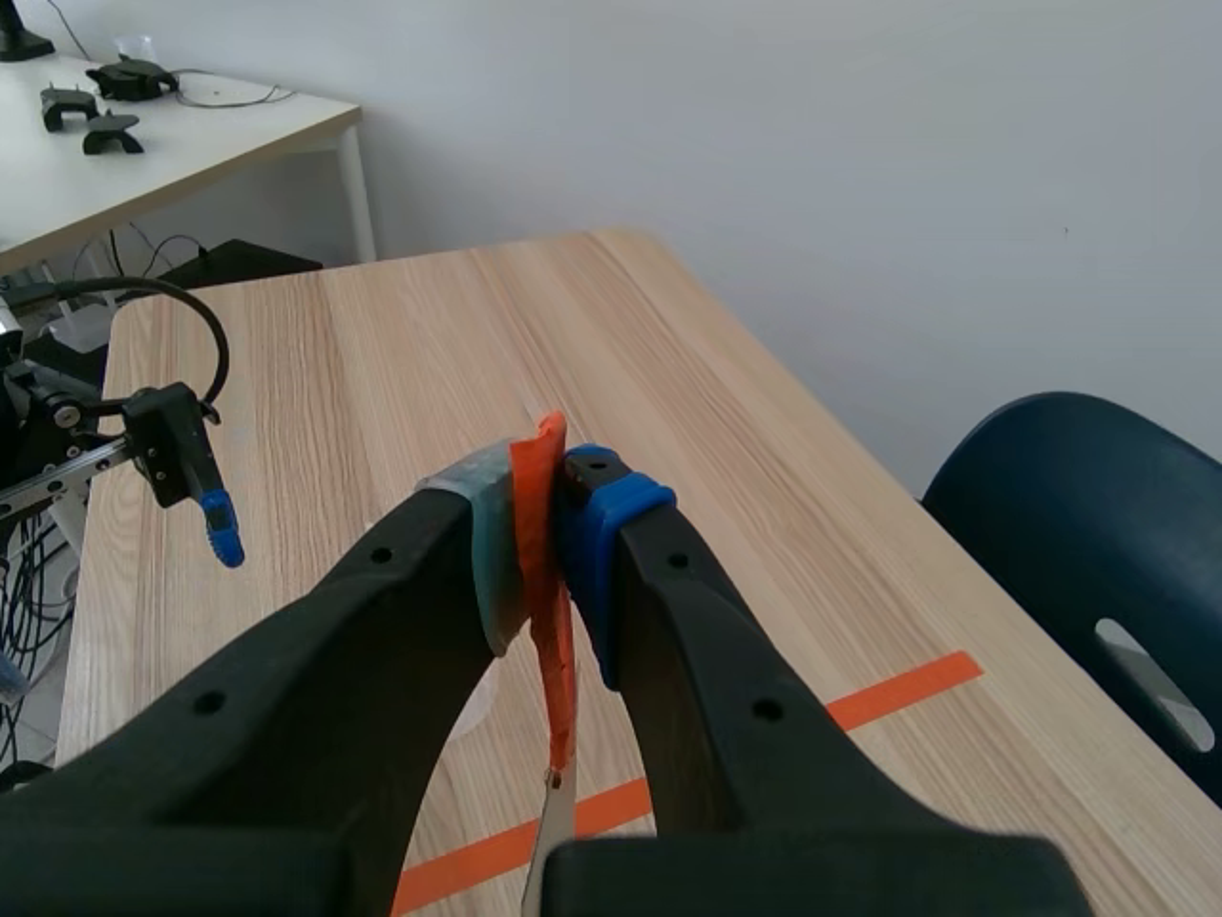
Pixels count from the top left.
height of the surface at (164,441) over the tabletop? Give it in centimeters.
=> 18.5
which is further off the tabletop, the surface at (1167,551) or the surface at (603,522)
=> surface at (603,522)
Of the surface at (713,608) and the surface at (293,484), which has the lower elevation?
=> surface at (293,484)
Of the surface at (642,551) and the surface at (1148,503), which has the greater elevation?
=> surface at (642,551)
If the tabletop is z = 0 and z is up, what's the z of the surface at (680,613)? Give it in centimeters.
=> 34.9
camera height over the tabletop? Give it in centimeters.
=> 41.3
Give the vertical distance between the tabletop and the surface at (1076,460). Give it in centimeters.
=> 3.3
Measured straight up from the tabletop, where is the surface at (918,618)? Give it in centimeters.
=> 0.0
